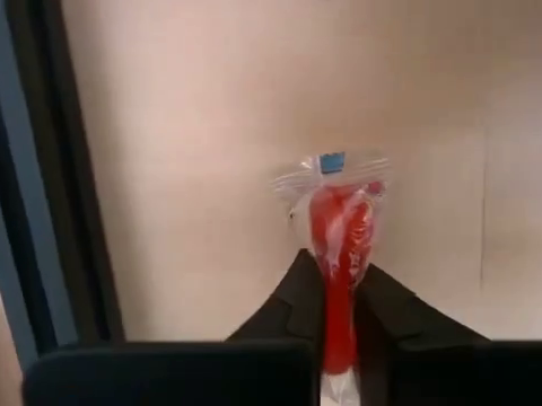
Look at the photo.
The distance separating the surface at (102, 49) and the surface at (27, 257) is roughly 6.1 centimetres.
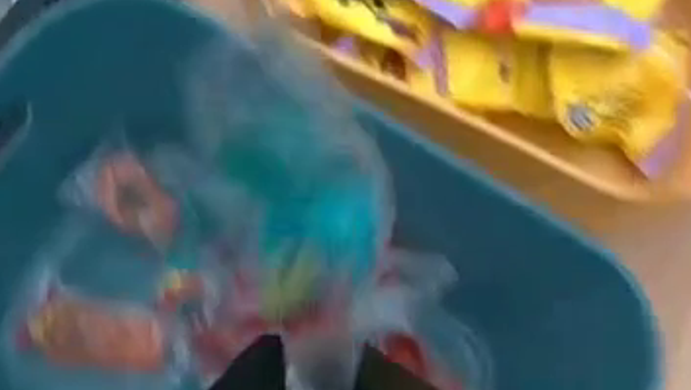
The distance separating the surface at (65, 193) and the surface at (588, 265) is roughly 17.4 centimetres.
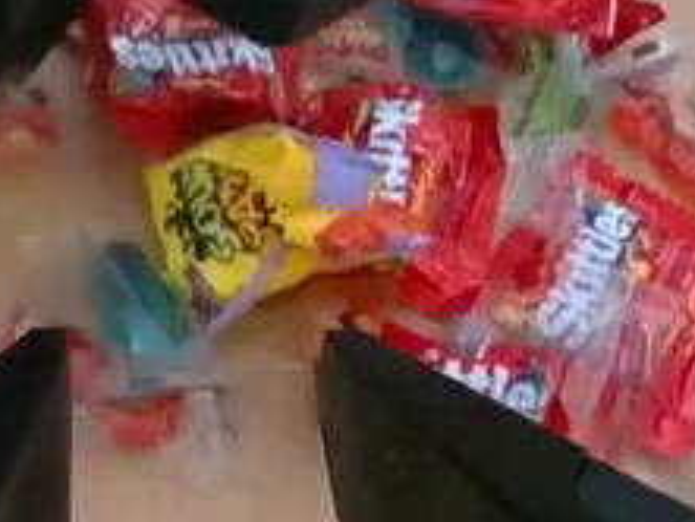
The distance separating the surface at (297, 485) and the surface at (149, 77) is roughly 12.5 centimetres.
